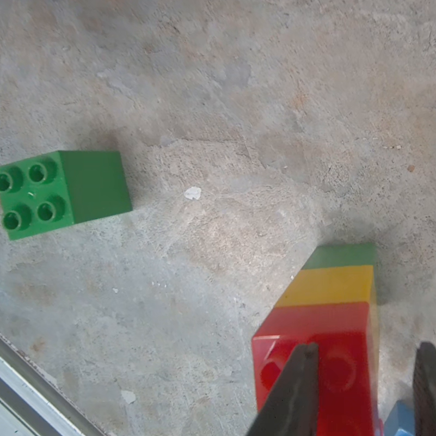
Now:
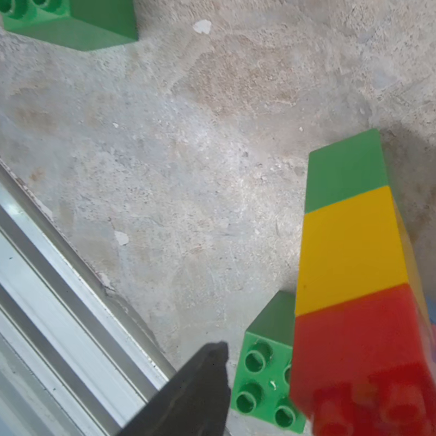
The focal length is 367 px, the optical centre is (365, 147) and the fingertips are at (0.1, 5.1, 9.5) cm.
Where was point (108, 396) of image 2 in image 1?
out of view
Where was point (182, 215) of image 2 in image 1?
[187, 368]
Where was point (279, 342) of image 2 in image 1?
out of view
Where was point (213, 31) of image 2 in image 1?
[203, 197]
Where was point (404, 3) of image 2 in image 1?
[373, 160]
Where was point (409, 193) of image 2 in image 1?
[395, 325]
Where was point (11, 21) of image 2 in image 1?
[18, 232]
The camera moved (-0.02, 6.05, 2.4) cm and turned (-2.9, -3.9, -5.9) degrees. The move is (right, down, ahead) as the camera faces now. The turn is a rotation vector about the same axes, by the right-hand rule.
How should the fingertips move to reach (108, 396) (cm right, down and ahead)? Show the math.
Match in image 1: out of view, so can't triangulate
Estimated depth ~ 19.4 cm
Right of the camera ~ -13.6 cm
Down from the camera ~ 12.2 cm
Offset = (right, down, depth) - fingertips = (-13.6, 12.2, 19.4) - (0.1, 5.1, 9.5) = (-13.7, 7.1, 9.9) cm
Is that point where the fingertips would close? no
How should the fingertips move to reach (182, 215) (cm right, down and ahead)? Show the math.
Match in image 1: (187, 368)
Lens distortion: small, but non-square pixels can throw off triangulation
Estimated depth ~ 18.7 cm
Right of the camera ~ -9.3 cm
Down from the camera ~ 3.2 cm
Offset = (right, down, depth) - fingertips = (-9.3, 3.2, 18.7) - (0.1, 5.1, 9.5) = (-9.4, -1.9, 9.2) cm
Is that point where the fingertips would close? no
